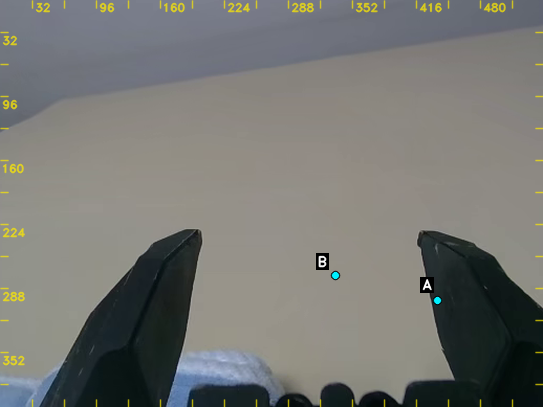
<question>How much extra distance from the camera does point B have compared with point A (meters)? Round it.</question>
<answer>Approximately 0.18m.</answer>
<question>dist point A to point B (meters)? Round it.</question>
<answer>Around 0.18m.</answer>
